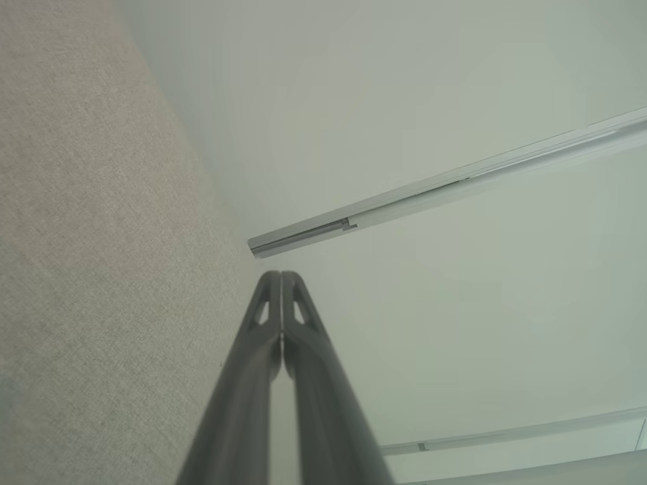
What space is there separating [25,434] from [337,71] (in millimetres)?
611

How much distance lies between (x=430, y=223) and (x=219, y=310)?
0.570 m

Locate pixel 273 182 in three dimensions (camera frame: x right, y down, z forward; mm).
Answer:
(-107, -128, 706)

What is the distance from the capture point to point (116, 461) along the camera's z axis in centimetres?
16.8

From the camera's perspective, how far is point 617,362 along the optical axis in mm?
995

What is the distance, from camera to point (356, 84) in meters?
0.590

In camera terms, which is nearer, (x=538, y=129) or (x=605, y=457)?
(x=538, y=129)

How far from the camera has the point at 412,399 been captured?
43.68 inches

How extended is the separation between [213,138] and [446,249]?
567mm

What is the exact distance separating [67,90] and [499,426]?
1432 millimetres

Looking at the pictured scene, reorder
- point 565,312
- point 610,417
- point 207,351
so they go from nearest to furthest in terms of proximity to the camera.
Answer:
1. point 207,351
2. point 565,312
3. point 610,417

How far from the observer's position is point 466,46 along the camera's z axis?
0.550m

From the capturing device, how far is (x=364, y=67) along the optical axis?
1.882 feet

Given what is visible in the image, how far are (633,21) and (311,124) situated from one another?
20.70 inches

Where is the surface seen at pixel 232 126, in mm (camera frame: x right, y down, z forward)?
(-180, -229, 637)

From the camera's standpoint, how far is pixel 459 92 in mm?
592

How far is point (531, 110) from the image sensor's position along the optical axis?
608 mm

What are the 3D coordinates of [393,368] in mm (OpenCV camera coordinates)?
(206, 377, 1034)

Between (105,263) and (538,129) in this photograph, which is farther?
(538,129)

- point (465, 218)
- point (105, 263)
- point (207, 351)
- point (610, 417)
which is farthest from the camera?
point (610, 417)

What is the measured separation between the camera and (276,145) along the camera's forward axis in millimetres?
660

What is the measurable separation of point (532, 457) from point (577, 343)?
0.503 m

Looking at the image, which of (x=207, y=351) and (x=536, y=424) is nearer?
(x=207, y=351)
